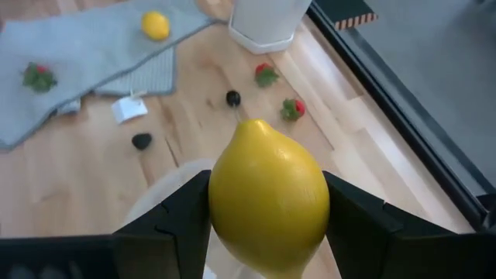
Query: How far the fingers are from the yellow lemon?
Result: The yellow lemon is 1.2 inches away.
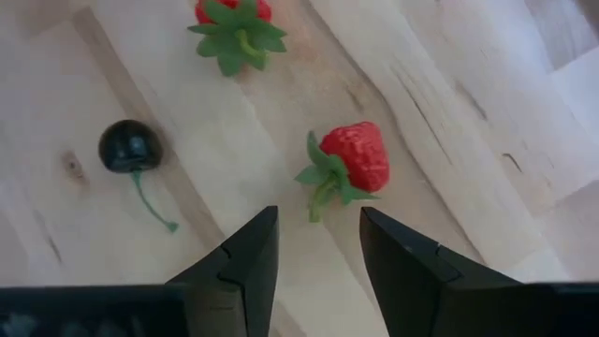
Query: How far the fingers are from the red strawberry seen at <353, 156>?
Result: The red strawberry seen at <353, 156> is 1.1 inches away.
